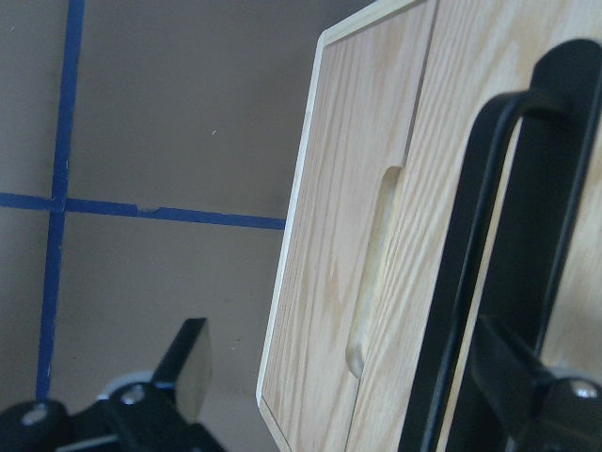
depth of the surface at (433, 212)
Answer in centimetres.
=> 20.7
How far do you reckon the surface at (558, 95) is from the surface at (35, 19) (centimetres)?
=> 32.2
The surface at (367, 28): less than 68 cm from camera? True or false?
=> true
